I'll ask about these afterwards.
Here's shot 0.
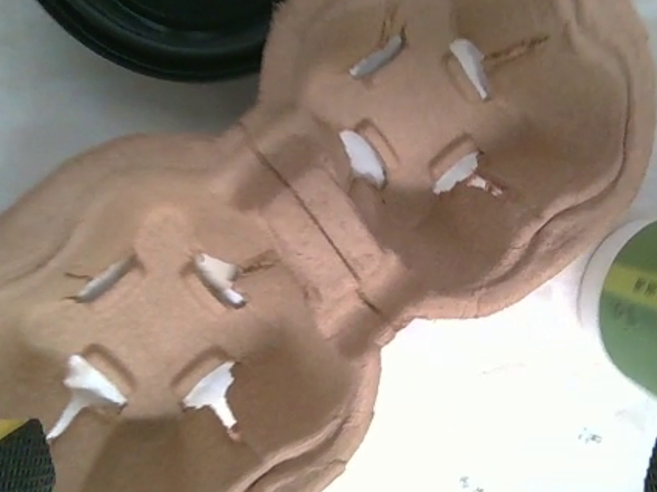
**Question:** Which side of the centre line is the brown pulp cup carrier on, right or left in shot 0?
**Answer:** right

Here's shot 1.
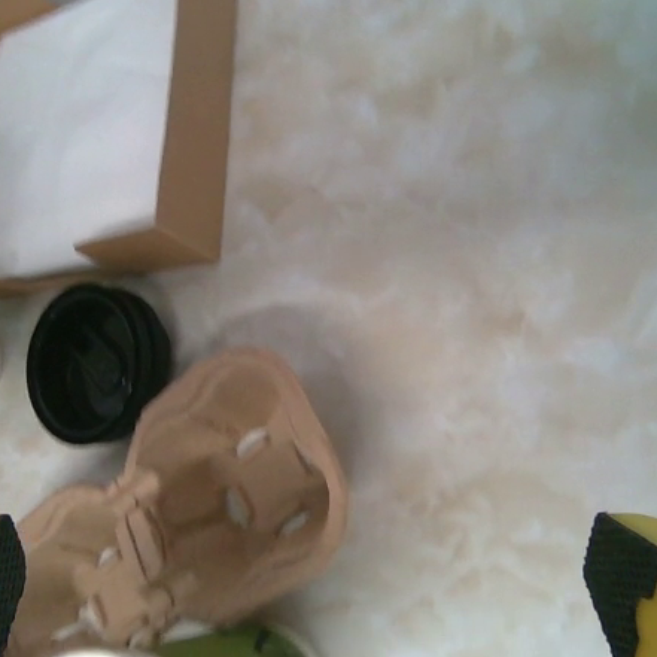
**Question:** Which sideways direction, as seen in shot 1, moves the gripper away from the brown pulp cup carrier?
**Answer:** right

